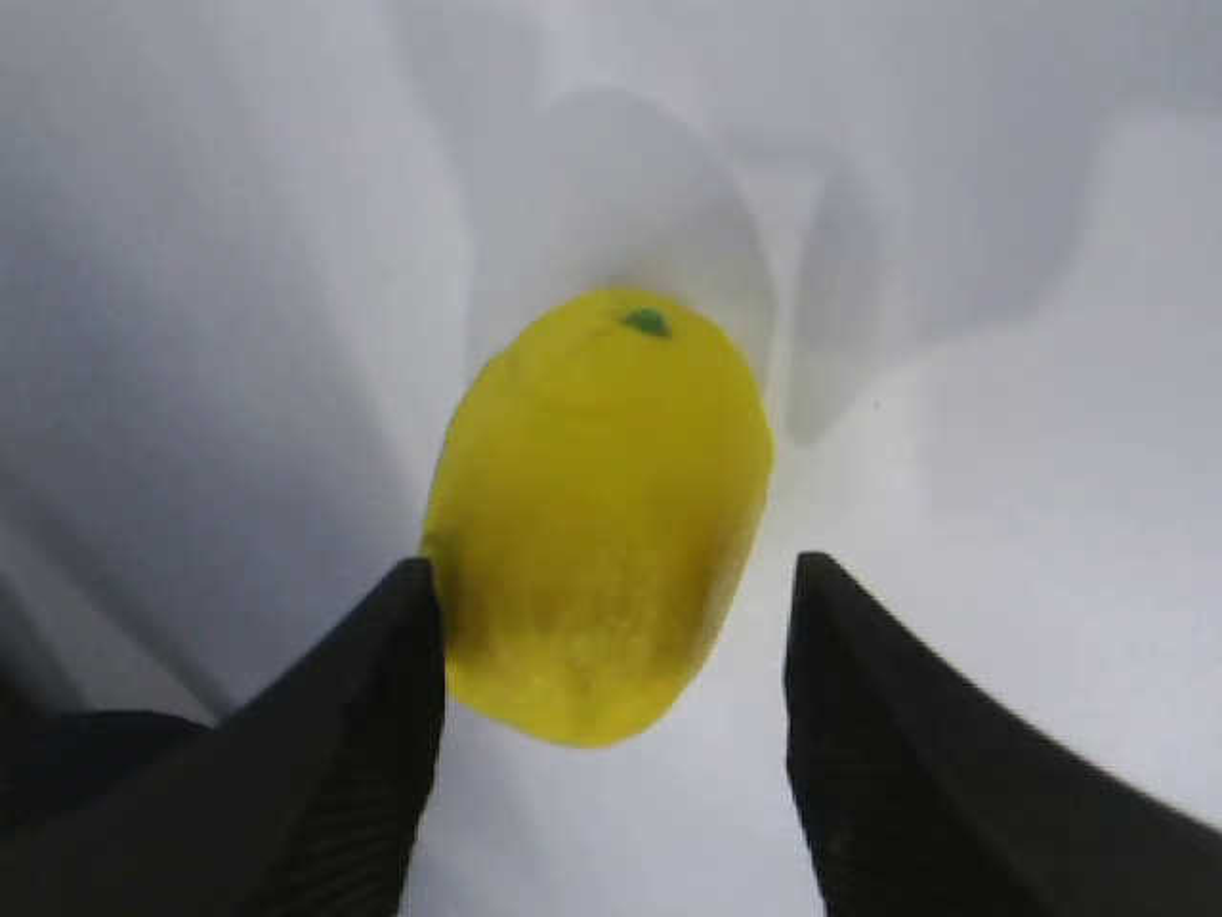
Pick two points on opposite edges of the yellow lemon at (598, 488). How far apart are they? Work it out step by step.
Actual span: about 6.8 cm
Edge pixels: (518, 728), (662, 299)
Span in pixels = sqrt((662 - 518)^2 + (728 - 299)^2) = 453 px
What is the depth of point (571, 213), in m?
0.153
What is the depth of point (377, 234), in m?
0.168
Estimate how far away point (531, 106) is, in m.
0.148
